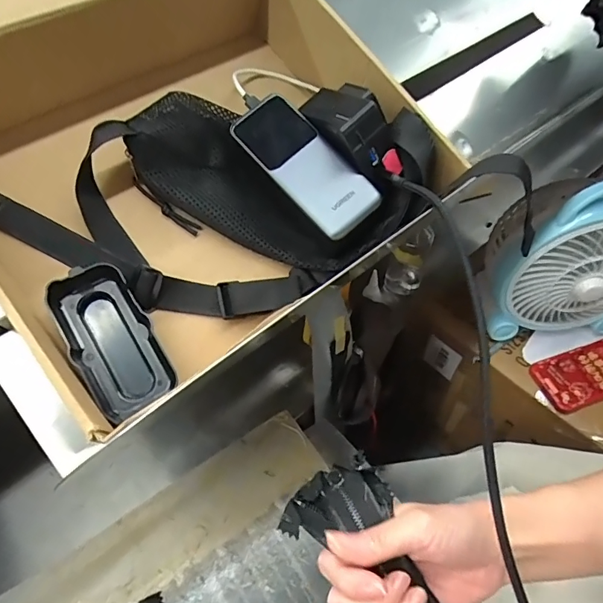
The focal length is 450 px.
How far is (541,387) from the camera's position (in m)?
0.636

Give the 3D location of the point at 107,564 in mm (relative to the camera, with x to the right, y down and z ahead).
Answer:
(-199, 270, 462)

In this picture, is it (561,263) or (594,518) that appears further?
(561,263)

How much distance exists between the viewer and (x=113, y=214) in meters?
0.365

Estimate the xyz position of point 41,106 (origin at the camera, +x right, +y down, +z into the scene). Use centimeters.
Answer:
(-28.5, -21.4, 49.6)

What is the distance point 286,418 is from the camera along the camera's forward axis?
539 mm

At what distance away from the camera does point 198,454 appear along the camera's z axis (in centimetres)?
73.2

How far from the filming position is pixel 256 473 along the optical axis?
0.508 m

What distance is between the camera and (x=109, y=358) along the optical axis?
323 mm

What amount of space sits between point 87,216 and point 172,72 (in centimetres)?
24.1

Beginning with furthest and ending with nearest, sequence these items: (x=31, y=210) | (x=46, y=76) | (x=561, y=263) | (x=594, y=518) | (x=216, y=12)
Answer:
(x=561, y=263)
(x=46, y=76)
(x=216, y=12)
(x=31, y=210)
(x=594, y=518)

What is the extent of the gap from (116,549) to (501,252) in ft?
1.889

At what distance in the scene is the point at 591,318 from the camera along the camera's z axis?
0.648 m

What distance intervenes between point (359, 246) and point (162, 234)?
6.31 inches

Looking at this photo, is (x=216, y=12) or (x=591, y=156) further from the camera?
(x=591, y=156)

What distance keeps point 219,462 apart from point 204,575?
111mm

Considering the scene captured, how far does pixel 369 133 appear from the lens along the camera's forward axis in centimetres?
32.2

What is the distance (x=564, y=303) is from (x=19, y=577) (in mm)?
840

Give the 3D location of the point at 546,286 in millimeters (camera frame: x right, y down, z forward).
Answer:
(317, -19, 585)

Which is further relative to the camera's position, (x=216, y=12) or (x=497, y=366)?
(x=497, y=366)

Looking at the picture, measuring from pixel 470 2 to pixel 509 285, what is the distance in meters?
0.437

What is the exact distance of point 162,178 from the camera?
14.26 inches

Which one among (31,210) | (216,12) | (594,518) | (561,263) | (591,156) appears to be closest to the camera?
(594,518)
